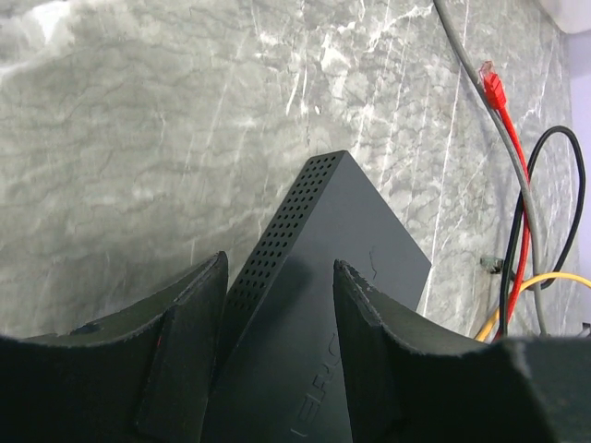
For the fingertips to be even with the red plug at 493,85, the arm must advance 0.193 meters.
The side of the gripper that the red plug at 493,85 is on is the right.
